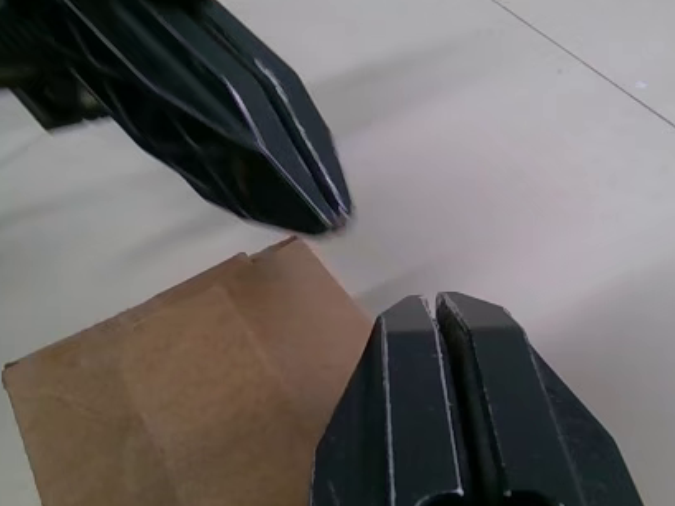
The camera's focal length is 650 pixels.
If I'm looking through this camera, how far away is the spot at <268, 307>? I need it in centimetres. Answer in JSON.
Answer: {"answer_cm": 12.5}
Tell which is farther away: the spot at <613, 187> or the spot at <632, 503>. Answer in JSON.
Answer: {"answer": "spot at <613, 187>"}
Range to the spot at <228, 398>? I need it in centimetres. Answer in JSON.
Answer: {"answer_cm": 11.0}
